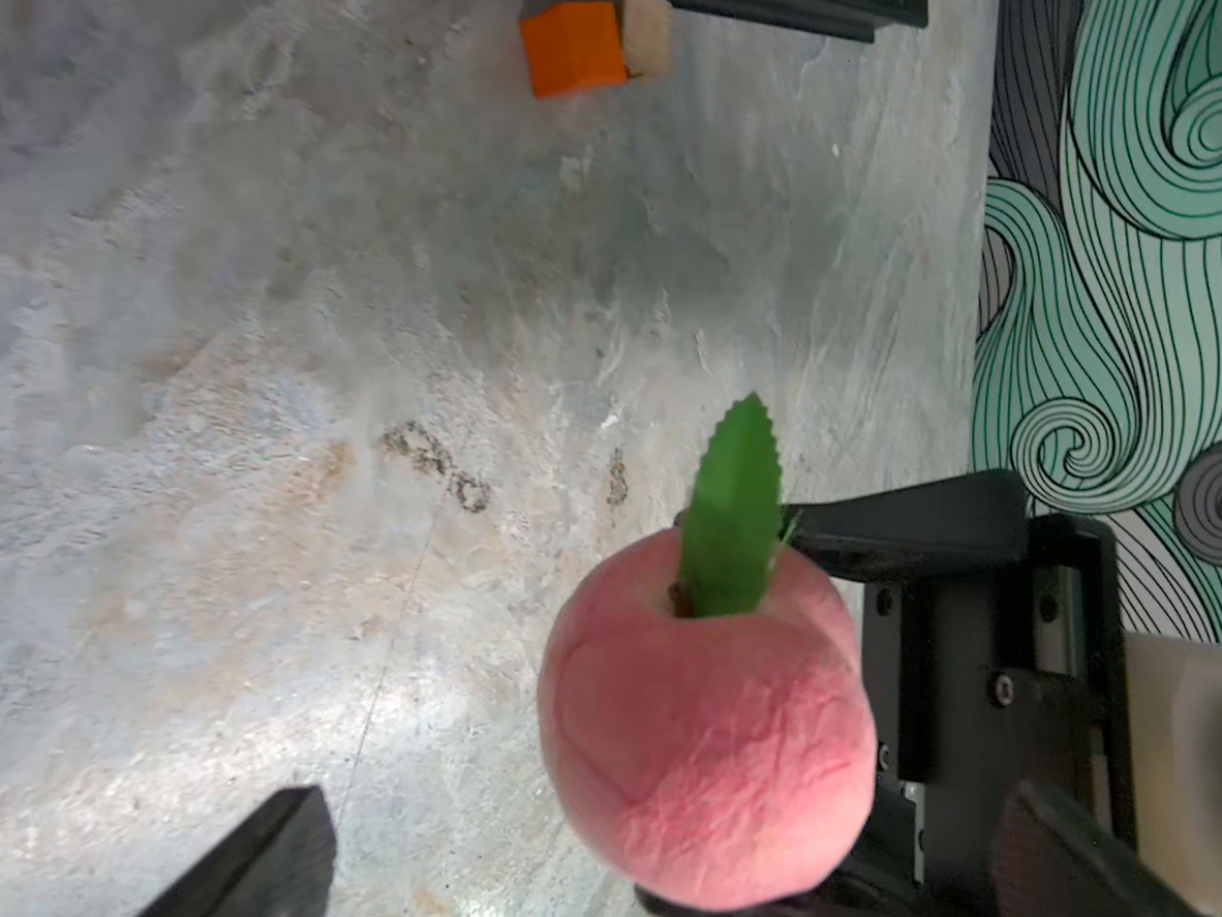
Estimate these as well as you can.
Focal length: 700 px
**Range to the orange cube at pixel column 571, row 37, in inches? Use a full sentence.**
Along the camera's viewing axis, the orange cube at pixel column 571, row 37 is 11.1 in out.

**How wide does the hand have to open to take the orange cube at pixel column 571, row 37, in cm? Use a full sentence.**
The width across the orange cube at pixel column 571, row 37 works out to 4.0 cm.

